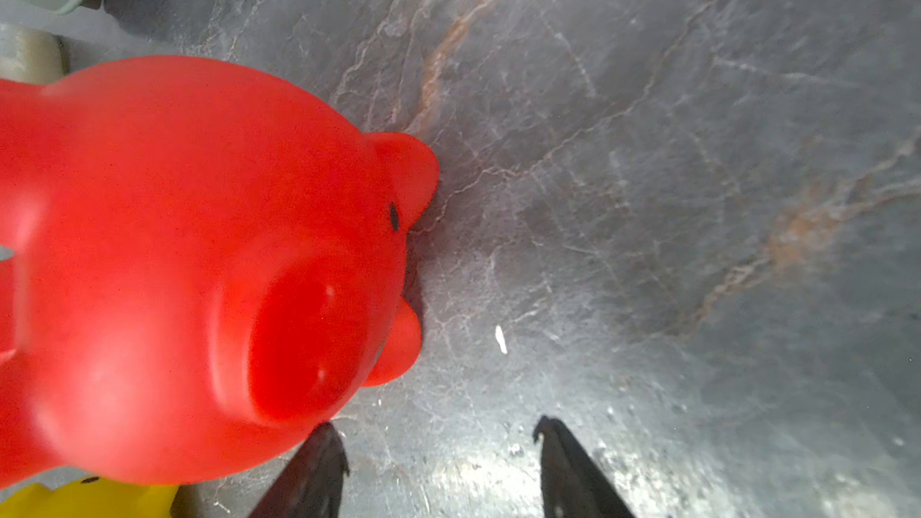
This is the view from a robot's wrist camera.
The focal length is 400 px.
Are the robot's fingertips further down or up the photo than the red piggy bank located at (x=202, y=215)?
down
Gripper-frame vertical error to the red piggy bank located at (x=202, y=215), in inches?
2.1 inches up
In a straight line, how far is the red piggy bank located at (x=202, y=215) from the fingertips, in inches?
2.8 inches
